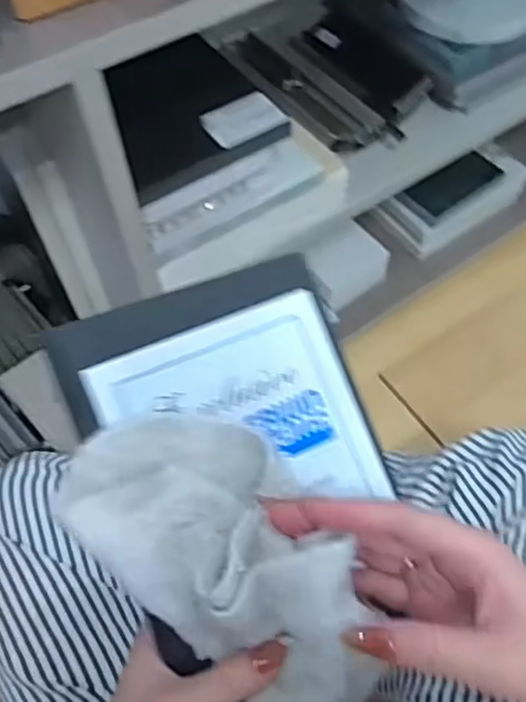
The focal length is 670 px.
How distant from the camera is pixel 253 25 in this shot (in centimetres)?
73.6

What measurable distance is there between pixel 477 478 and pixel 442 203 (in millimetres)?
425

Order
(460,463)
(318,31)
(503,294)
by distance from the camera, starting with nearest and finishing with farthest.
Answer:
(460,463), (318,31), (503,294)

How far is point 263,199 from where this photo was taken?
22.08 inches

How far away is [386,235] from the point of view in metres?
0.895

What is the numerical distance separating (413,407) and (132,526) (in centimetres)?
60.0

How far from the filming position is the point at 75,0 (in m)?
0.391

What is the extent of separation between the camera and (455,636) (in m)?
0.271

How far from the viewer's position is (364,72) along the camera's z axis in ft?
2.293

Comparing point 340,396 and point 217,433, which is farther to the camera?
point 340,396

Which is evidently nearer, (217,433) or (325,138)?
(217,433)

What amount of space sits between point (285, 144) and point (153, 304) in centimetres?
26.2

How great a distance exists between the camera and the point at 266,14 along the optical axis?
0.744m

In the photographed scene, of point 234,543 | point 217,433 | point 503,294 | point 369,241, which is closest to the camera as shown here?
point 234,543

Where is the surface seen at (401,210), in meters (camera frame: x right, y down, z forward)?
(0.186, -0.188, 0.884)

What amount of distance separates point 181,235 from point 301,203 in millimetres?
128

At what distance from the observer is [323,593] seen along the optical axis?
277 mm

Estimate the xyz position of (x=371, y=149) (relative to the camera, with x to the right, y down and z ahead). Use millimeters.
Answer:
(116, -215, 704)

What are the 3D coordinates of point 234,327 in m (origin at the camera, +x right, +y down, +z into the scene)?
(-0.015, -0.013, 0.366)

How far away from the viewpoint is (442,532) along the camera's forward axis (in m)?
0.289

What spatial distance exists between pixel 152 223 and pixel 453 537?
329 millimetres

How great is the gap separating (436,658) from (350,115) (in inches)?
21.18

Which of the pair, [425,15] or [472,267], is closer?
[425,15]
